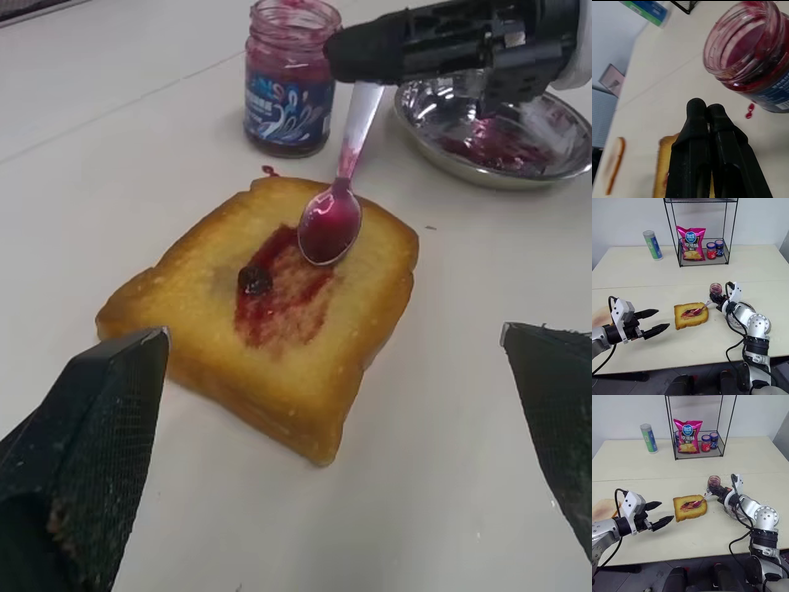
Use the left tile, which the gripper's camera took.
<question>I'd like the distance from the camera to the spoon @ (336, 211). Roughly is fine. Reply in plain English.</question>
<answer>That's 213 mm.</answer>
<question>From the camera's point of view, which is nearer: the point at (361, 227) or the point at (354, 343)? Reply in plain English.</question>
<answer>The point at (354, 343), it seems.</answer>
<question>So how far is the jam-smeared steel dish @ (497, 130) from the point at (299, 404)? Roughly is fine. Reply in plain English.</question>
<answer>Around 279 mm.</answer>
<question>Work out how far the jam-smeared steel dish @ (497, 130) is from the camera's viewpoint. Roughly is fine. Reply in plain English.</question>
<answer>355 mm.</answer>
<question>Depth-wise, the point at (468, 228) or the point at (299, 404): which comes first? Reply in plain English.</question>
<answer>The point at (299, 404) is closer to the camera.</answer>
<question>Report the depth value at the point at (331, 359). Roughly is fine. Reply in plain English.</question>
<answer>Estimated at 192 mm.</answer>
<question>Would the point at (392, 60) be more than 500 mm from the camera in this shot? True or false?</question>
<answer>False.</answer>
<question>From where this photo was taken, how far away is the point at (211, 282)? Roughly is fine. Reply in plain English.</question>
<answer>The point at (211, 282) sits about 215 mm away.</answer>
